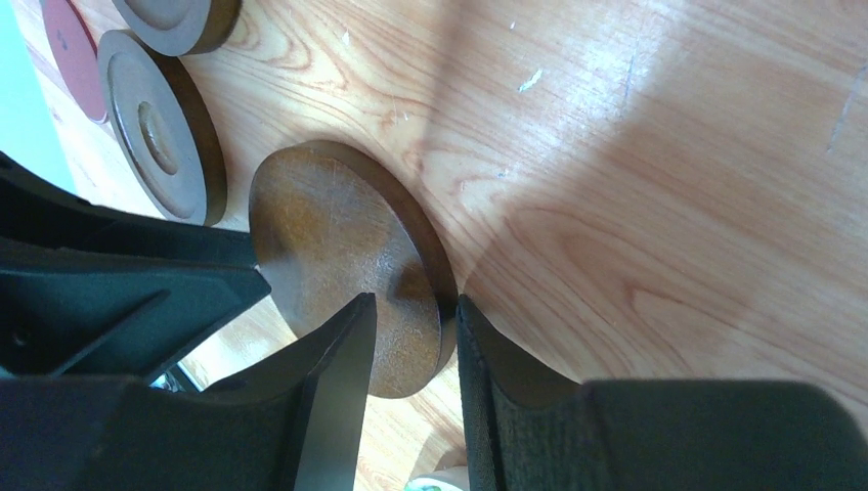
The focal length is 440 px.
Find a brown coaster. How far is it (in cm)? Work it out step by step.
Location: (342, 230)
Opposite edges: (287, 148), (423, 387)
Span in the image = sqrt((423 - 287)**2 + (387 - 148)**2) = 275 px
True span ~ 10.3 cm
Depth = focal length * true span / span in the image = 440 * 10.3 / 275 = 16.5 cm
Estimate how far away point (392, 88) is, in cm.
13.3
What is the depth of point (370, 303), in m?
0.132
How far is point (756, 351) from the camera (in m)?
0.097
